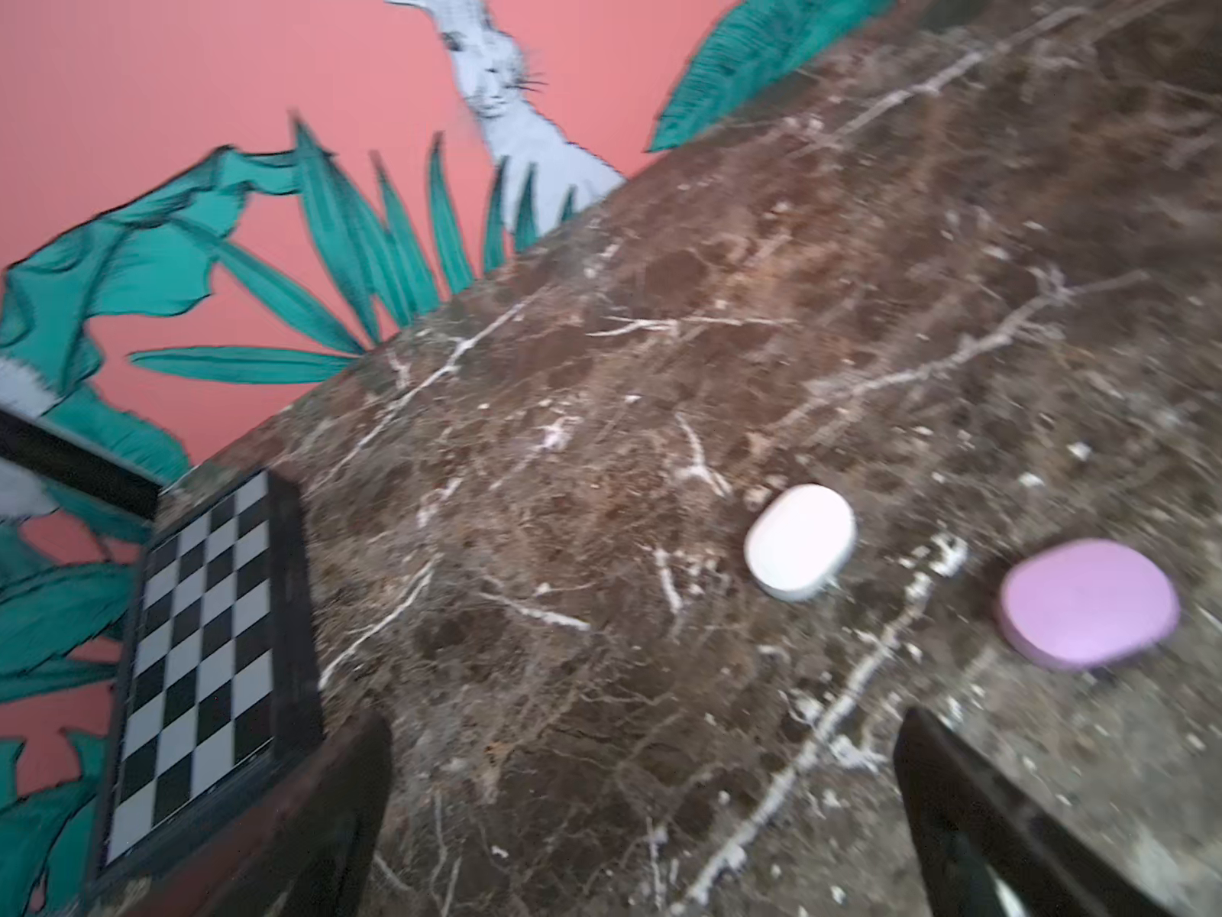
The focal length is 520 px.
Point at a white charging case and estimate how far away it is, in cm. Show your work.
Position in the image: (800, 541)
Edge pixels: (760, 586), (842, 496)
Size in the image = √((842 − 760)² + (586 − 496)²) = 122 px
Physical size ≈ 6.1 cm
Depth = focal length × physical size ÷ size in the image = 520 × 6.1 ÷ 122 = 26.0 cm
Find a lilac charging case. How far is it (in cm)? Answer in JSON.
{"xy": [1088, 604], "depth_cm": 21.5}
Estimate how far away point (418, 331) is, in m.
0.53
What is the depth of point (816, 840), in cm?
22.0
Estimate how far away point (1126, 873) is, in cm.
18.6
